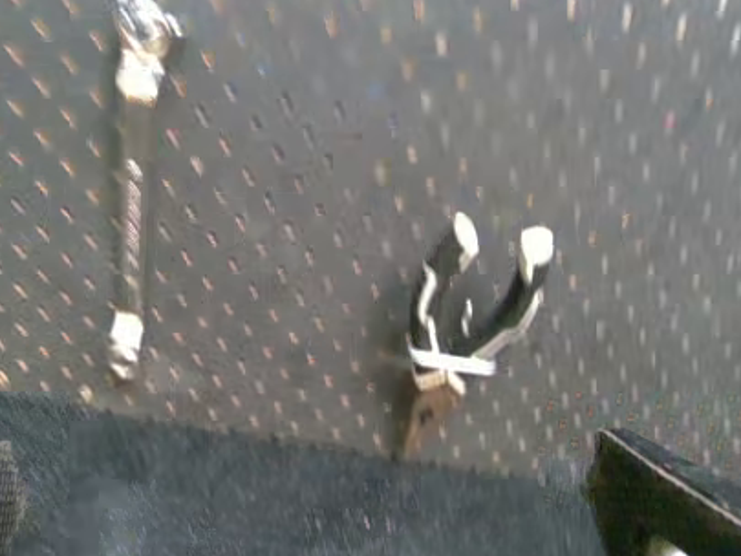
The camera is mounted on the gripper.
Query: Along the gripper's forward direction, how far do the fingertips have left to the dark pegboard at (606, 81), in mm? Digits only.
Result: 218
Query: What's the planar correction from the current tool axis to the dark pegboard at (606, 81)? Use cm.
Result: 13.2 to the right, 2.4 up
